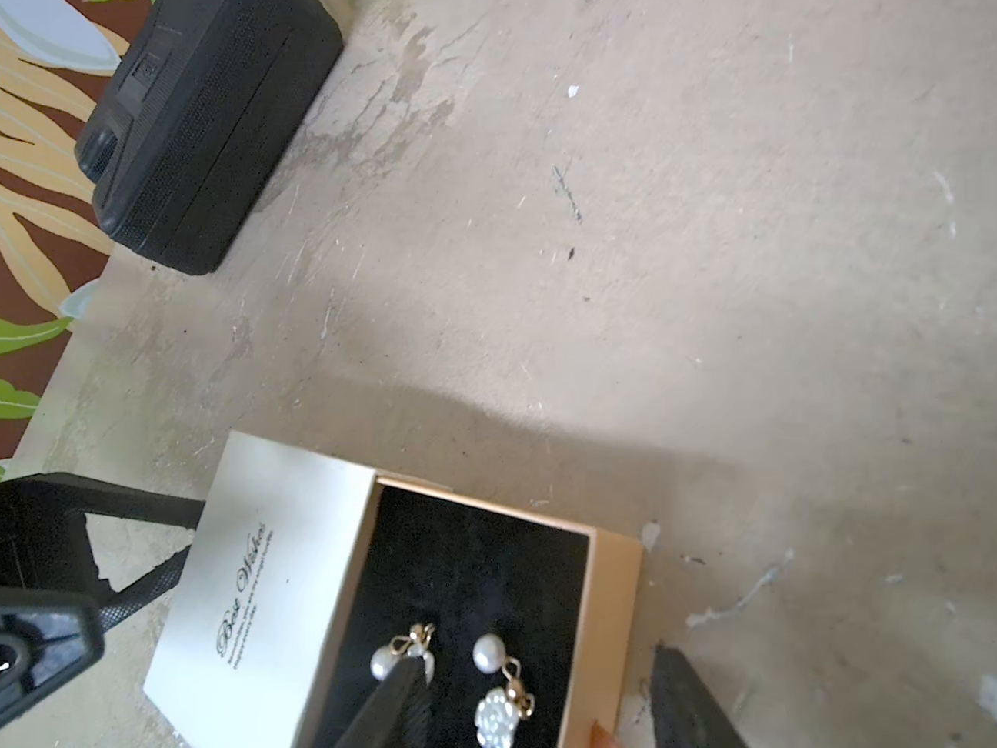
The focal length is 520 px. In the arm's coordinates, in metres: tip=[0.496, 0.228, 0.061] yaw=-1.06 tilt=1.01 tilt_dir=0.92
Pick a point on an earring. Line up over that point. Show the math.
Earring: pixel (504, 706)
Where the gripper would land: (588, 679)
Offset right in the picture ≈ -0.023 m
Offset up in the picture ≈ -0.007 m
Picture right, in the arm's axes = (cos(yaw), sin(yaw)) = (cos(-1.06), sin(-1.06)) = (0.489, -0.872)
Picture up, in the arm's axes = (-sin(yaw), cos(yaw)) = (0.872, 0.489)
Move = offset right × picture right + offset up × picture up = -0.023 × (0.489, -0.872) + (-0.007) × (0.872, 0.489) = (-0.017, 0.017) m
Goal = tip + move = (0.496, 0.228) + (-0.017, 0.017) = (0.479, 0.245) m
Distance to move = √((-0.017)² + 0.017²) = 0.024 m
Lined up before moving (within 0.02 m)? 0.024 ≥ 0.02, so no
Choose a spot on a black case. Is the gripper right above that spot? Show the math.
Black case: pixel (238, 46)
Where the gripper would land: (588, 679)
Offset right in the picture ≈ -0.203 m
Offset up in the picture ≈ 0.304 m
Picture right, in the arm's axes = (cos(yaw), sin(yaw)) = (cos(-1.06), sin(-1.06)) = (0.489, -0.872)
Picture up, in the arm's axes = (-sin(yaw), cos(yaw)) = (0.872, 0.489)
Move = offset right × picture right + offset up × picture up = -0.203 × (0.489, -0.872) + 0.304 × (0.872, 0.489) = (0.166, 0.326) m
Goal = tip + move = (0.496, 0.228) + (0.166, 0.326) = (0.662, 0.554) m
Distance to move = √(0.166² + 0.326²) = 0.366 m
Lined up (within 0.02 m)? 0.366 ≥ 0.02, so no
